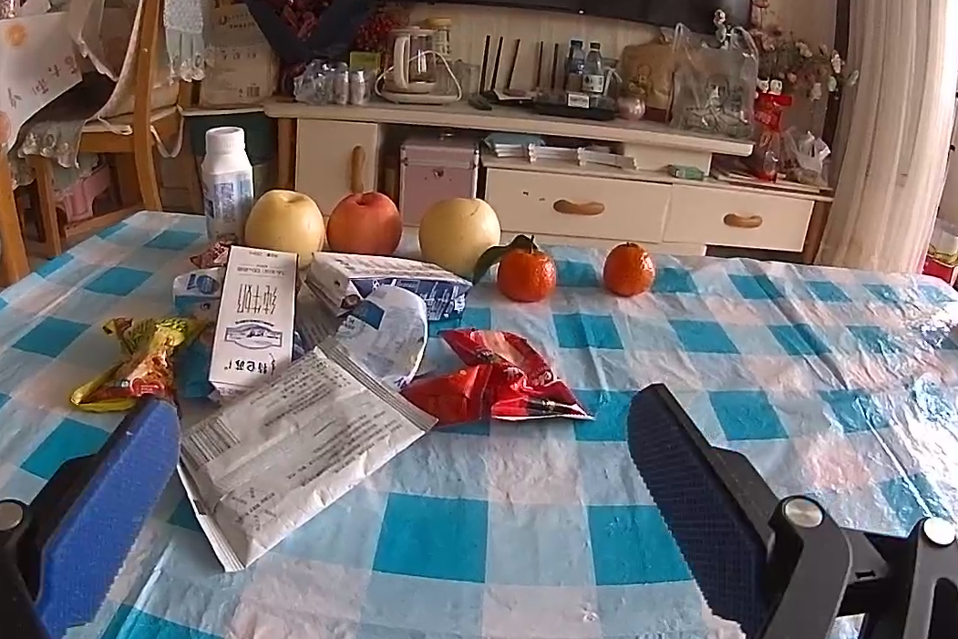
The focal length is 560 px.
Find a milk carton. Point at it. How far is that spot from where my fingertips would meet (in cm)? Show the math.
Where the fingertips would meet: at (406, 392), depth ≈ 12.9 cm
Milk carton: at (252, 324), depth ≈ 36.6 cm
Ahead = object depth - fingertip depth = 36.6 - 12.9 = 23.7 cm
Right of the fingertips ≈ -10.2 cm
Down from the fingertips ≈ 2.1 cm
Distance = √(ahead² + right² + down²) = √(23.7² + (-10.2)² + 2.1²) = 25.9 cm
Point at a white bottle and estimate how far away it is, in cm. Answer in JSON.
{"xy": [226, 187], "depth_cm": 53.2}
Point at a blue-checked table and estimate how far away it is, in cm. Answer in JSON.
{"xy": [502, 602], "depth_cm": 21.9}
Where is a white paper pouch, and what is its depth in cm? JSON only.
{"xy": [302, 447], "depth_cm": 28.6}
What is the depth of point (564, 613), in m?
0.210
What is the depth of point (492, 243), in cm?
53.2
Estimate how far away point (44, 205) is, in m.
1.513
